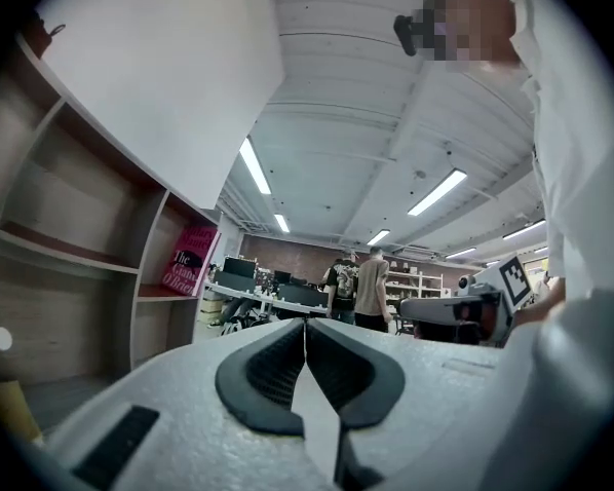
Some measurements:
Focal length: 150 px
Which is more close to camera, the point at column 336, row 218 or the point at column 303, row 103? The point at column 303, row 103.
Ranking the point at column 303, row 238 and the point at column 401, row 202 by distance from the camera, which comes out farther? The point at column 303, row 238.
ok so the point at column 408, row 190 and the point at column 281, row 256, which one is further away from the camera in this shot The point at column 281, row 256.
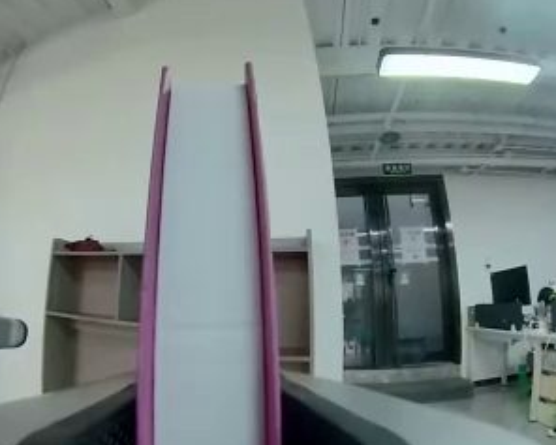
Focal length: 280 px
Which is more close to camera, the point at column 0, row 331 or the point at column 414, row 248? The point at column 0, row 331.
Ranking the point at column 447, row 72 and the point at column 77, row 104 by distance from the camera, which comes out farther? The point at column 447, row 72.
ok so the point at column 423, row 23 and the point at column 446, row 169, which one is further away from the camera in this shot The point at column 446, row 169.
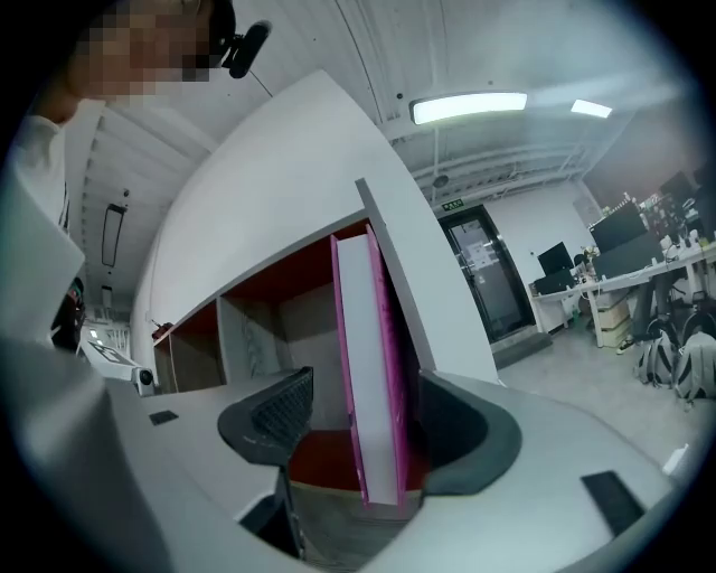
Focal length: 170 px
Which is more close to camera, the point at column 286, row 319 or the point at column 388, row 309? The point at column 388, row 309.
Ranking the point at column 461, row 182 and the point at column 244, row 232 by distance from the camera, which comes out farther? The point at column 461, row 182.
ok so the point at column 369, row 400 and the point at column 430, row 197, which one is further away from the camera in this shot The point at column 430, row 197.
